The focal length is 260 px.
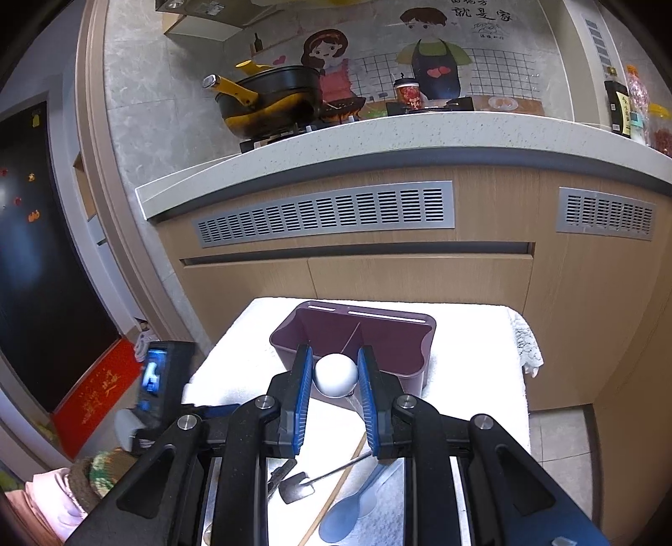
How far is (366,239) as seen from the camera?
17.90 inches

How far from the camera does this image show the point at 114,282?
1.432 m

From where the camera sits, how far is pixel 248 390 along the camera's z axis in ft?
1.220

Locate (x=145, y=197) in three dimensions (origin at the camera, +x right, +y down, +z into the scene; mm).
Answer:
(-564, -262, 586)

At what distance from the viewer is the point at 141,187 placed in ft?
1.868

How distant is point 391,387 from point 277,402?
41 millimetres

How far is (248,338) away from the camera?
0.490m

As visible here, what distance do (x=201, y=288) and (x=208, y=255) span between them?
0.133m

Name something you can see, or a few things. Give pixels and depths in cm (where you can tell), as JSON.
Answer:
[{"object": "blue spoon", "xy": [343, 515]}, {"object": "small metal spatula", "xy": [298, 486], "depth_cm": 22.8}, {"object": "chopstick", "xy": [336, 490], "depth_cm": 22.0}, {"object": "white spoon", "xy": [336, 374], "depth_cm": 11.5}, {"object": "holder", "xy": [420, 349]}]

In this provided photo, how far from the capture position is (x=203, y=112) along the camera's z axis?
74.3 cm

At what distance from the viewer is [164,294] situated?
687mm

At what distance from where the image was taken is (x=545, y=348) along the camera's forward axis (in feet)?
1.396

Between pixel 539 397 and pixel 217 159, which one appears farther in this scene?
pixel 217 159

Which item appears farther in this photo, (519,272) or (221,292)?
(221,292)

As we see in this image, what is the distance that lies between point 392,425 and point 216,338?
0.902 m

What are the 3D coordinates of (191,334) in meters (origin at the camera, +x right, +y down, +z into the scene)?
(-0.497, 0.171, 0.789)

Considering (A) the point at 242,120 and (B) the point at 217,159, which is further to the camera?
(B) the point at 217,159

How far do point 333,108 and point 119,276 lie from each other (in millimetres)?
1737
